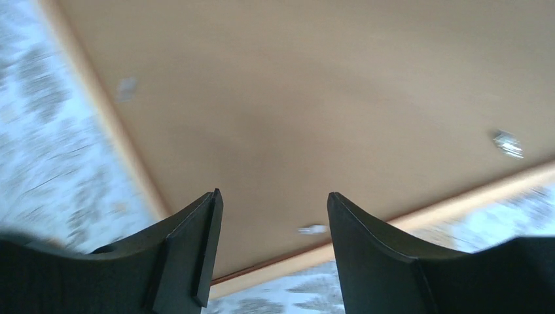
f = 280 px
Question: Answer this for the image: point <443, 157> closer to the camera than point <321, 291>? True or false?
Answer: true

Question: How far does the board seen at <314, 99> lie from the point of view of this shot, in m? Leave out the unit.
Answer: 0.227

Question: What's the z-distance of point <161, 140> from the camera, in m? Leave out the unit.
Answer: 0.259

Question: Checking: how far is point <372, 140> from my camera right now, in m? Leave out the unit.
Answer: 0.227

